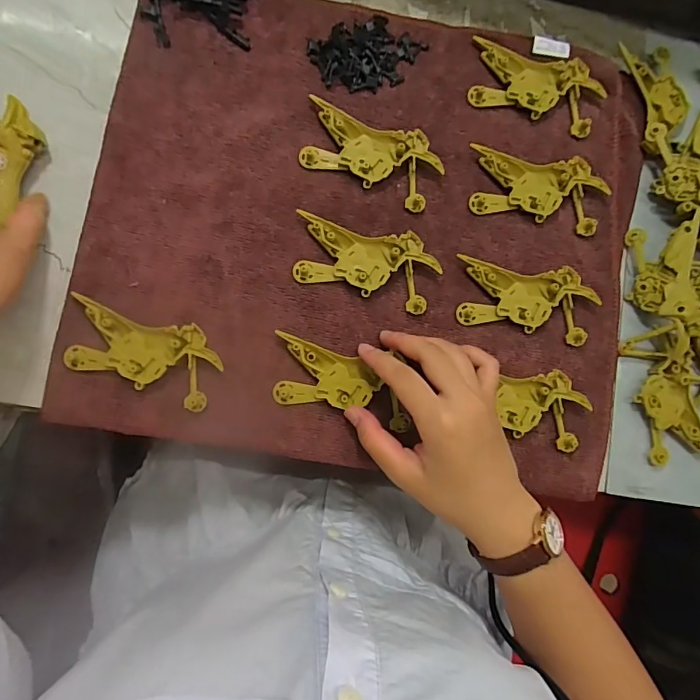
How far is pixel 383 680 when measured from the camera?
8.06 inches

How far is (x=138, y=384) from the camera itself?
0.31 metres

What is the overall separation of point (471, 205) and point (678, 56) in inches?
8.62

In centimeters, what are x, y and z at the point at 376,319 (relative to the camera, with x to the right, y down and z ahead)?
(1.9, -2.2, 33.2)

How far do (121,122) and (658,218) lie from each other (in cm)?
40.7

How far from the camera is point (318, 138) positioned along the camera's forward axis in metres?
0.34

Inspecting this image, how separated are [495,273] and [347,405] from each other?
143 mm

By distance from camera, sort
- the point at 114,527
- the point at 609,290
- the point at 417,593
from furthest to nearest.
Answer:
the point at 114,527, the point at 609,290, the point at 417,593

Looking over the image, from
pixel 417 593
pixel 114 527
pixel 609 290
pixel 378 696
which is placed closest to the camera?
pixel 378 696

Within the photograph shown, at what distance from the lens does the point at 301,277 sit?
32.8 cm

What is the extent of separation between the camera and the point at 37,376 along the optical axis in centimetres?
31.6

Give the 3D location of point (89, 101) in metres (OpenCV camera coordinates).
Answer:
(-0.186, -0.177, 0.329)

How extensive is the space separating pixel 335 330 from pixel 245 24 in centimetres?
23.4

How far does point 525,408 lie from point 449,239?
0.13m

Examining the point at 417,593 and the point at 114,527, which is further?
the point at 114,527

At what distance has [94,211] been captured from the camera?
319mm

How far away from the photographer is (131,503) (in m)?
0.46

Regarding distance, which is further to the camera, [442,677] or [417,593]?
[417,593]

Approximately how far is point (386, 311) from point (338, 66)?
18.2 cm

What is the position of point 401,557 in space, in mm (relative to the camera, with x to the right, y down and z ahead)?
(39, 158, 351)

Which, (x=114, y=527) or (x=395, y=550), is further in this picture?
(x=114, y=527)

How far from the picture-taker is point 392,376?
28.6cm

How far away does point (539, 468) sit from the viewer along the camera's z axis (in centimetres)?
33.3
